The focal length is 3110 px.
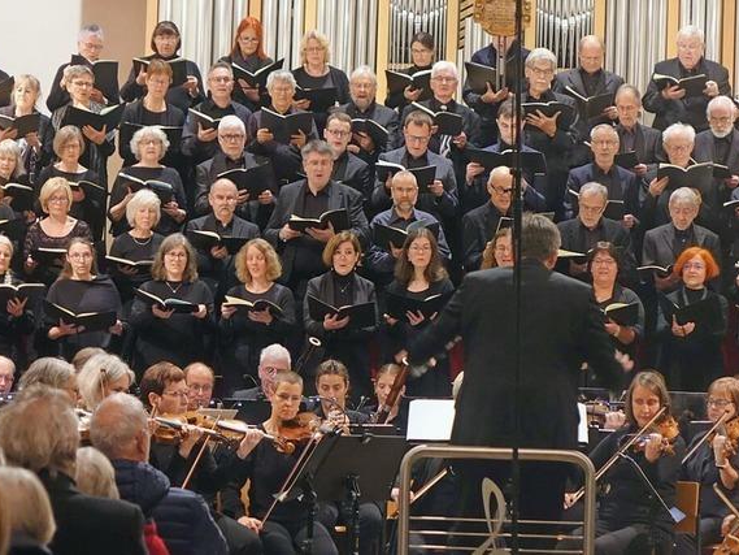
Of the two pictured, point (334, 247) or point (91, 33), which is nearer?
point (334, 247)

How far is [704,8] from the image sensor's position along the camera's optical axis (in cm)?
2245

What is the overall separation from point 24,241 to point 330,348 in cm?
180

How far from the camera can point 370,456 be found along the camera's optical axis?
38.2 ft

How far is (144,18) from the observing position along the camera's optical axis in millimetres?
22866

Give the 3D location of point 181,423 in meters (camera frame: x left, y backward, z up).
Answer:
(0.69, -11.48, -0.54)

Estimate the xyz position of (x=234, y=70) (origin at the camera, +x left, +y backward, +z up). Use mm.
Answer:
(781, -18008, 1194)

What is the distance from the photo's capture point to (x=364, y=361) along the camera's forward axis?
1529 centimetres

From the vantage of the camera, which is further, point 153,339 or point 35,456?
point 153,339

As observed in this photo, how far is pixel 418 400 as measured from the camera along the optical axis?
10.2 metres

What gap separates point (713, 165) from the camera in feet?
55.5

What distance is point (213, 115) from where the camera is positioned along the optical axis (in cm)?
1767

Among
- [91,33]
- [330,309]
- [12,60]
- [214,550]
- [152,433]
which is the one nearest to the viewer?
[214,550]

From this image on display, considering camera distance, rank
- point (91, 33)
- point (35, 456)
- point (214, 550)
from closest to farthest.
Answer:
1. point (35, 456)
2. point (214, 550)
3. point (91, 33)

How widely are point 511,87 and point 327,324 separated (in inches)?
149

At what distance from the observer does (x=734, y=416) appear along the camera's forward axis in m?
12.8

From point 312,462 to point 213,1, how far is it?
11.2 meters

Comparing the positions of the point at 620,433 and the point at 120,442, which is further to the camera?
the point at 620,433

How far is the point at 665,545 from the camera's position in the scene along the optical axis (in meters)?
11.9

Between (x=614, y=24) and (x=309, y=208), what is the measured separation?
685cm

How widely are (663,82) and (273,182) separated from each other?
287 centimetres

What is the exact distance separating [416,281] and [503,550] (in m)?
6.79

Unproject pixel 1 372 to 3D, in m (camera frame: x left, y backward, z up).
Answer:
(1.61, -13.68, -0.42)
